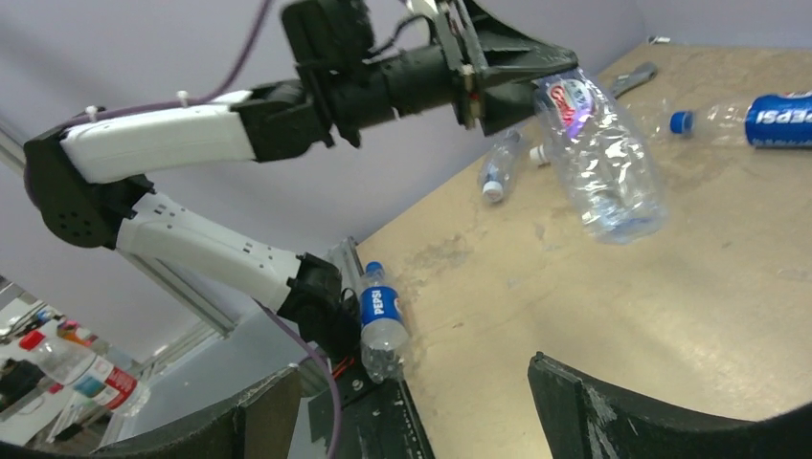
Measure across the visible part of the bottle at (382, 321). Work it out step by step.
Actual span ~ 5.1 cm
Edges: (362, 322), (403, 321)
Apparent span = sqrt((403 - 362)**2 + (322 - 321)**2) = 41 px
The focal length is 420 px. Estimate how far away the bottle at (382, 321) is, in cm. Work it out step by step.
Depth = focal length * actual span / apparent span = 420 * 5.1 / 41 = 52.2 cm
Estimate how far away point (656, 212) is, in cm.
31.4
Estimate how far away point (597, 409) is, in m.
0.09
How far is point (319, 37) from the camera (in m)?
0.33
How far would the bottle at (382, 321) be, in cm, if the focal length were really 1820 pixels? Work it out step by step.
Depth = focal length * actual span / apparent span = 1820 * 5.1 / 41 = 226.4 cm
